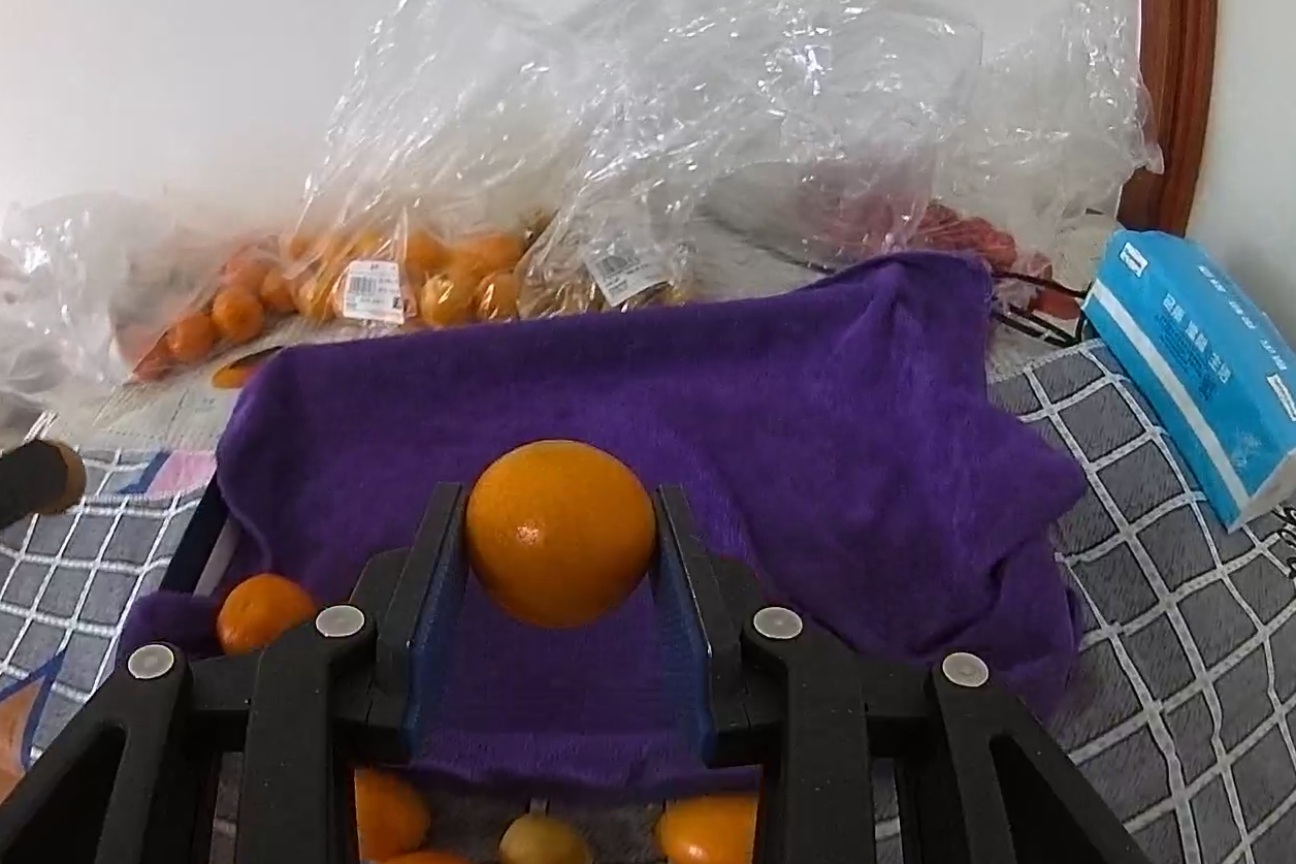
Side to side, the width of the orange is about 3.2cm.
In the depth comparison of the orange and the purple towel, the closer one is the orange.
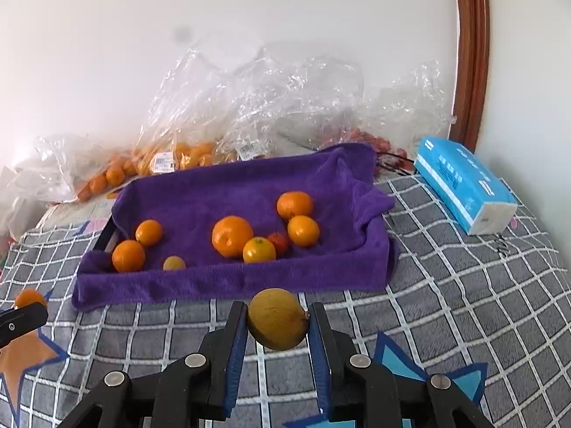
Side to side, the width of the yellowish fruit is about 2.3cm.
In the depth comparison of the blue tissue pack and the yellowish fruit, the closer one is the yellowish fruit.
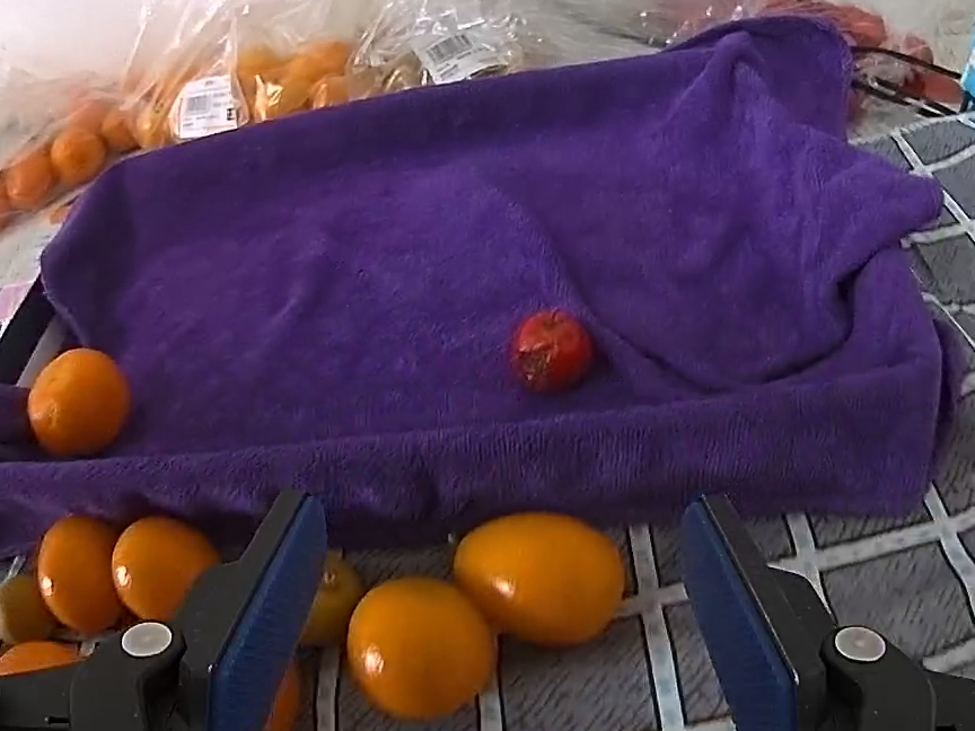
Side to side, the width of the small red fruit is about 2.5cm.
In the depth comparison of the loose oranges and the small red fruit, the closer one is the loose oranges.
